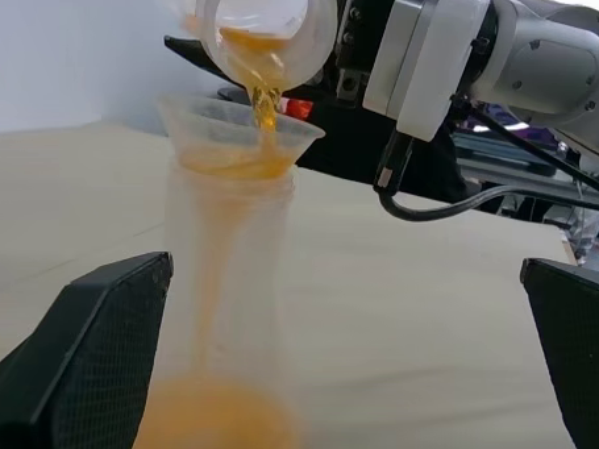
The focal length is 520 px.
> Compare the depth of the surface at (395, 149) and the surface at (581, 174). Which is farther?
The surface at (581, 174).
> Order the surface at (577, 63) and the surface at (78, 333) by distance to the camera: which is closest?
The surface at (78, 333).
> I'd like to know which is nearer the camera: the surface at (58, 331) or the surface at (524, 50).
The surface at (58, 331).
> Compute the norm of the vector from the surface at (58, 331) to the surface at (581, 174).
0.296 m.
> Is the surface at (524, 67) in excess of 0.1 m from the lens? True or false?
True.
